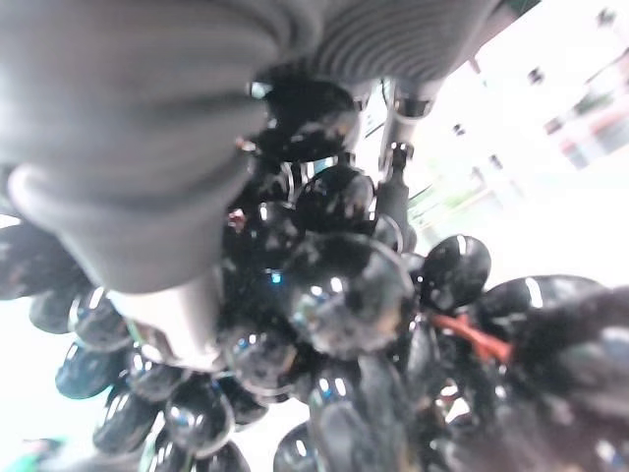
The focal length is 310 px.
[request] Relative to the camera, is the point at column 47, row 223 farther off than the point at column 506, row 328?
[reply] No.
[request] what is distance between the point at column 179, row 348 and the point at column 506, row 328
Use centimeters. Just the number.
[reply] 9.8
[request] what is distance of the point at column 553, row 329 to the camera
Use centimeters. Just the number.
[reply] 8.2
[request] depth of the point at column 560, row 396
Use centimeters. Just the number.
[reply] 7.9
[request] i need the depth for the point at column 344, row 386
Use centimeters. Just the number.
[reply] 8.1
